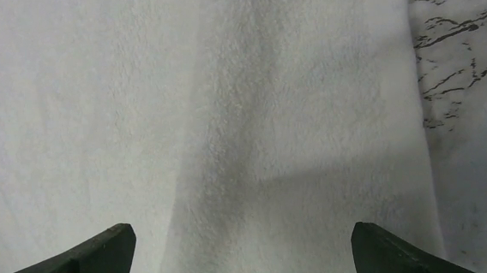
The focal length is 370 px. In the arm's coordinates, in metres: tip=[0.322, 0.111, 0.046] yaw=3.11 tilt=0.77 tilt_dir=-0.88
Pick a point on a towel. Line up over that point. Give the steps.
Towel: at (189, 107)
Where the gripper would land: (283, 204)
Error right in the picture ≈ -0.053 m
Error up in the picture ≈ 0.042 m
Picture right, in the arm's axes = (cos(yaw), sin(yaw)) = (cos(3.11), sin(3.11)) = (-1.000, 0.032)
Picture up, in the arm's axes = (-sin(yaw), cos(yaw)) = (-0.032, -1.000)
Move = error right * picture right + error up * picture up = -0.053 * (-1.000, 0.032) + 0.042 * (-0.032, -1.000) = (0.052, -0.044) m
New position = tip + move = (0.322, 0.111) + (0.052, -0.044) = (0.374, 0.067) m
Length of the move = sqrt(0.052^2 + (-0.044)^2) = 0.068 m
Lined up before the move (within 0.02 m)? 0.068 >= 0.02, so no
